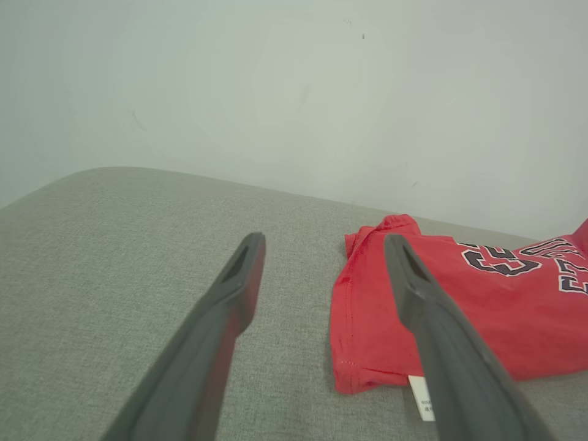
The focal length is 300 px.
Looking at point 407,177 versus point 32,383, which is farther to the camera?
point 407,177

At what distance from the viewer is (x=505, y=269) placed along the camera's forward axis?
28.5cm

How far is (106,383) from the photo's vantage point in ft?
0.582

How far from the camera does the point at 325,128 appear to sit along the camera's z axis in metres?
0.587

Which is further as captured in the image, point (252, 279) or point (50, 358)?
point (50, 358)

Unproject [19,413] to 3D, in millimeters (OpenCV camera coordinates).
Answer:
(-152, 106, 158)

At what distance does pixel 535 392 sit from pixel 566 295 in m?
0.106

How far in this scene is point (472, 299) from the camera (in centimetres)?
25.2

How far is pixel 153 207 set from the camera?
0.350 meters

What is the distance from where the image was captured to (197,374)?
6.1 cm

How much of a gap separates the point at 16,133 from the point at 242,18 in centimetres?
51.3

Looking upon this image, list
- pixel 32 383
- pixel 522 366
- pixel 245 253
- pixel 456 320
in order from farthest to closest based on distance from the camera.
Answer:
pixel 522 366, pixel 32 383, pixel 245 253, pixel 456 320

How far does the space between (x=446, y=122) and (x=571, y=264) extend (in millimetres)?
368

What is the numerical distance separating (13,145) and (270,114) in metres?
0.539

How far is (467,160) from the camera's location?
1.959 feet

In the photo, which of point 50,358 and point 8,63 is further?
point 8,63

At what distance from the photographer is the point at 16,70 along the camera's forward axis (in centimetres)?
56.4

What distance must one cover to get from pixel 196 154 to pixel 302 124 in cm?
22.3

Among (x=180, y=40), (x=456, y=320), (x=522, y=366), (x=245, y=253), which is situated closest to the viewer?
(x=456, y=320)

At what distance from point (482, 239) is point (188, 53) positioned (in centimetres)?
59.0

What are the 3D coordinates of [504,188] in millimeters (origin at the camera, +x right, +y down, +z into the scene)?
(463, -72, 617)

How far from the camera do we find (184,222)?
12.94 inches

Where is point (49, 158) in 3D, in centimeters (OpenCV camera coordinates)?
(-50.9, -13.0, 63.6)
